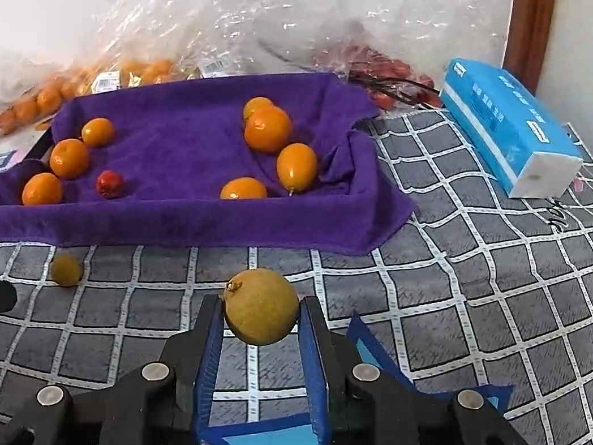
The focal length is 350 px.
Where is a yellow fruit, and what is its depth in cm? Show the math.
Position in the image: (261, 301)
Edge pixels: (257, 269), (266, 345)
Size in pixels = √((266 − 257)² + (345 − 269)²) = 77 px
Actual size ≈ 2.5 cm
Distance from the camera = focal length × actual size ÷ size in pixels = 350 × 2.5 ÷ 77 = 11.4 cm
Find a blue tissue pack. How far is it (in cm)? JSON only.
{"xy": [529, 150], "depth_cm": 21.0}
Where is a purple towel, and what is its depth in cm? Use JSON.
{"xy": [176, 148], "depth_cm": 33.1}
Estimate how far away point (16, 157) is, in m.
0.37
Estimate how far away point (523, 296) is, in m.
0.18
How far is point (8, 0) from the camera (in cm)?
39.3
